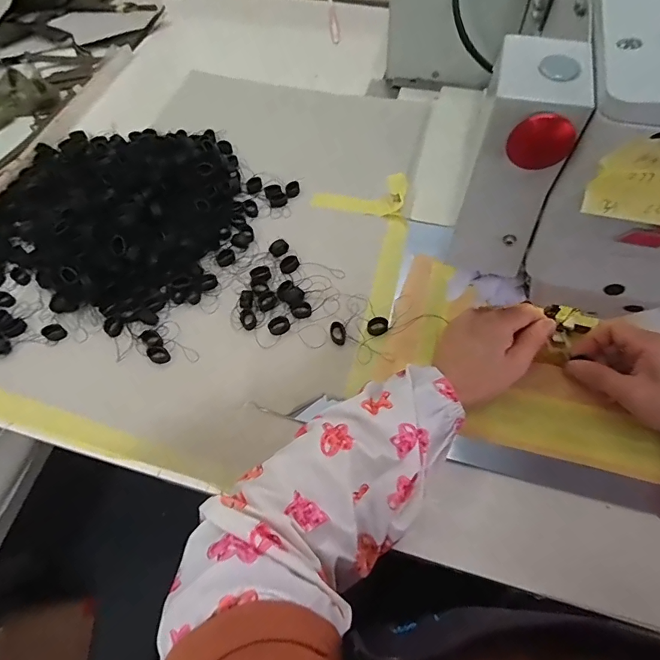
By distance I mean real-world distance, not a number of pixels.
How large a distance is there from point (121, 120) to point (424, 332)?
51.9cm

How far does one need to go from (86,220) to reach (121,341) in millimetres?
128

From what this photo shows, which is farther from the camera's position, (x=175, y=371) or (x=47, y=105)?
(x=47, y=105)

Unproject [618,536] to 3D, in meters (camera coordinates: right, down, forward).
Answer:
(0.220, 0.157, 0.323)

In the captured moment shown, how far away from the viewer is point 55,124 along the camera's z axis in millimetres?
568

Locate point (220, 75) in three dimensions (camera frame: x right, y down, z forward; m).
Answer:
(-0.162, -0.378, 0.629)

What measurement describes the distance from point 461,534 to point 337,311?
0.221m

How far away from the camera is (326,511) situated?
285 mm

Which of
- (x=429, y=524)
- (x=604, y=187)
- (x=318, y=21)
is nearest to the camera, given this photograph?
(x=604, y=187)

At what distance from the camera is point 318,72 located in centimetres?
62.2

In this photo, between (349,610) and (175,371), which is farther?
(175,371)

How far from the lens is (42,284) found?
44.9cm

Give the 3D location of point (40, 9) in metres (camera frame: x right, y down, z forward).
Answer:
(-0.601, -0.665, 0.880)

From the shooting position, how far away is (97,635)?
1.067 m

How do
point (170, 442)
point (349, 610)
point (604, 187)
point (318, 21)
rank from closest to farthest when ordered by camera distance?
point (604, 187) < point (349, 610) < point (170, 442) < point (318, 21)

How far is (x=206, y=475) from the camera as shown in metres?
0.359

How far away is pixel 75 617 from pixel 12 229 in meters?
0.974

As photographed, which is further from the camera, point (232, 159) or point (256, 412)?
point (232, 159)

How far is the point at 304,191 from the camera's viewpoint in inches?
20.21

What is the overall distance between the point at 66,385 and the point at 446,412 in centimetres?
34.4

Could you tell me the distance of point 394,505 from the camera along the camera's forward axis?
11.61 inches

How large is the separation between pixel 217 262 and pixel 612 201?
36.5 cm

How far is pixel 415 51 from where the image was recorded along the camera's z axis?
0.585 metres
